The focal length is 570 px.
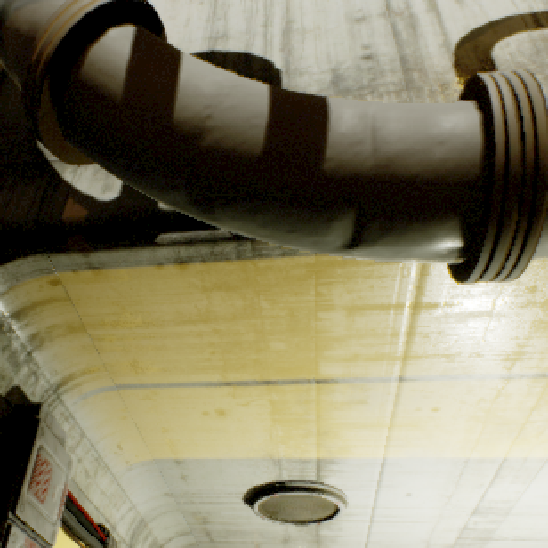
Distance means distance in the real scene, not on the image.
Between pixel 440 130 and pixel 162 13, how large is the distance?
2834 millimetres

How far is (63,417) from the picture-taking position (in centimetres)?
339

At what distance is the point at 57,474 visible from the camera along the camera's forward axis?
2.98 meters

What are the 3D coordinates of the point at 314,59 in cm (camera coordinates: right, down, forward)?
(18, -114, 339)

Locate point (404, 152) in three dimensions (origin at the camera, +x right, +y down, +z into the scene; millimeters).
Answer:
(364, -336, 1808)

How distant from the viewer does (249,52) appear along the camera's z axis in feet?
11.6

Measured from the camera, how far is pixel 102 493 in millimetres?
4055

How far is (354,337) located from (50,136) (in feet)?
5.99

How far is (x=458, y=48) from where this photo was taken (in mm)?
3308

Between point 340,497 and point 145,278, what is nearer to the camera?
point 145,278

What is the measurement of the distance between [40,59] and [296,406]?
2.50m

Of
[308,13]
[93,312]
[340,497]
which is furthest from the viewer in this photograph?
[340,497]

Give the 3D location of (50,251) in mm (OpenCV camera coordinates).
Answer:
(-1074, -97, 2641)

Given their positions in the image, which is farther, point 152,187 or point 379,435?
point 379,435

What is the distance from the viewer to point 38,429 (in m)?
2.80

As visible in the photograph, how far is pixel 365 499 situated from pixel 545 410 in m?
1.73

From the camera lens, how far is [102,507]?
407 centimetres

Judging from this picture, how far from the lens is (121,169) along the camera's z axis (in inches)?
81.2

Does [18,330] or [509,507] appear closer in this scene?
[18,330]

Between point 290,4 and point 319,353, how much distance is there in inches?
86.7

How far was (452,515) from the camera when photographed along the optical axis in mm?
4935

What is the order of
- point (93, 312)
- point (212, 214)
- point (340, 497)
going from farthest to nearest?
1. point (340, 497)
2. point (93, 312)
3. point (212, 214)

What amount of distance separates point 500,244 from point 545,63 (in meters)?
1.74
